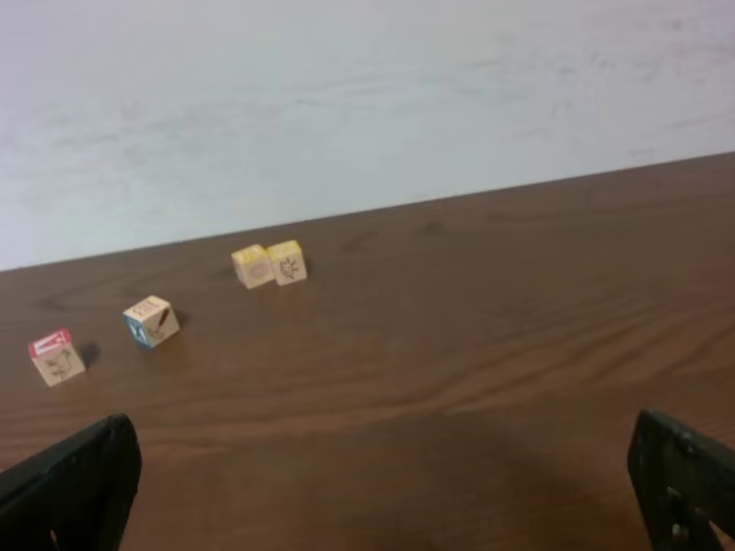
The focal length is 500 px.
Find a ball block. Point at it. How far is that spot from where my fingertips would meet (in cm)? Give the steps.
Where the fingertips would meet: pixel (372, 455), depth: about 9.5 cm
Ball block: pixel (57, 358), depth: about 39.4 cm
Forward = object depth - fingertip depth = 39.4 - 9.5 = 29.9 cm
Right of the fingertips: about -25.3 cm
Down from the fingertips: about 3.4 cm
Total distance = sqrt(forward^2 + right^2 + down^2) = sqrt(29.9^2 + (-25.3)^2 + 3.4^2) = 39.3 cm
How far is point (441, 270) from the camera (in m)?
0.467
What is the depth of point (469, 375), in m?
0.345
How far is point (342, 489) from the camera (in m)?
0.282
